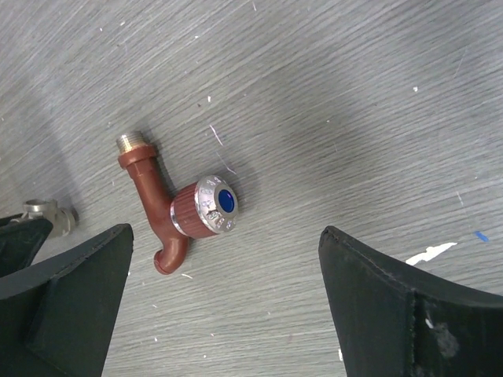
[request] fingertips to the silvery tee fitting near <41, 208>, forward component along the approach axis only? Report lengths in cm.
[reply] 8.9 centimetres
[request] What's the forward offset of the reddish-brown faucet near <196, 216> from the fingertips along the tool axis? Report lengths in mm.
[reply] 41 millimetres
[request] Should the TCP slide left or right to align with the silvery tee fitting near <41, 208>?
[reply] Left
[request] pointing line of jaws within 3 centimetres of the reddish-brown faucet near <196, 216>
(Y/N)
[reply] N
